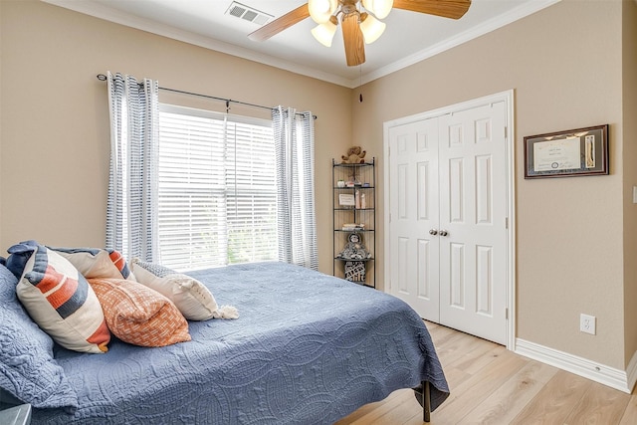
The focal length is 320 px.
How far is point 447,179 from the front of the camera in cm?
318

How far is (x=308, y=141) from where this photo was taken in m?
3.62

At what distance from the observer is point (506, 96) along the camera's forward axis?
108 inches

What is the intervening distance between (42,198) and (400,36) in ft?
10.7

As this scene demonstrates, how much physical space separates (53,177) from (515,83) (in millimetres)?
3703

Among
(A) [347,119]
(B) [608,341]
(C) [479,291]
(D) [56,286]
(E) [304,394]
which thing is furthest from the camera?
(A) [347,119]

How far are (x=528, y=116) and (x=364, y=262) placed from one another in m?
2.30

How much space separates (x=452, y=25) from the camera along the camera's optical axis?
9.34 ft

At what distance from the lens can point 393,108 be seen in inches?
145

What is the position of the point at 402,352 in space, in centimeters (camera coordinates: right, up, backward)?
(45, -74, -171)

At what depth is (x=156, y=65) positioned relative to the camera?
2814 millimetres

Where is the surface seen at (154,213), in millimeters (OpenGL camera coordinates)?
(-1365, -8, -2689)

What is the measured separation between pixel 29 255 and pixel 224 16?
91.4 inches

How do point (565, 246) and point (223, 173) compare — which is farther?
point (223, 173)

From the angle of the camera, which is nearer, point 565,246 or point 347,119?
point 565,246

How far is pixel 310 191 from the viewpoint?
3629mm

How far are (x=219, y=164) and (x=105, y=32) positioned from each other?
1.35 m

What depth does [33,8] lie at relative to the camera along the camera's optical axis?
2.32 metres

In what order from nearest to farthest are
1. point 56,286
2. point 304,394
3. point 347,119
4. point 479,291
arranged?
point 56,286 < point 304,394 < point 479,291 < point 347,119

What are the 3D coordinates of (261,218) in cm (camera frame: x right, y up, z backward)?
(-61, -6, -343)

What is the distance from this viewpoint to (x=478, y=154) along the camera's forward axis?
9.64ft

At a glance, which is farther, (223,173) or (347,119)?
(347,119)

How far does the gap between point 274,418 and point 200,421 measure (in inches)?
11.5
